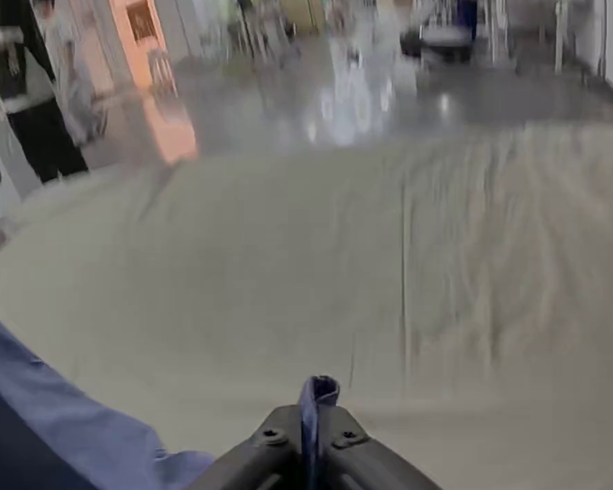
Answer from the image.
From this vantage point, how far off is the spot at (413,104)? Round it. Estimated at 9 ft.
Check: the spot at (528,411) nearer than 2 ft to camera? Yes
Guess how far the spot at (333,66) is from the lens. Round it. That's 14 ft.
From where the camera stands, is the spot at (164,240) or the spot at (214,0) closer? It's the spot at (164,240).
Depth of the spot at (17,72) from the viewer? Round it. Roughly 5 ft.
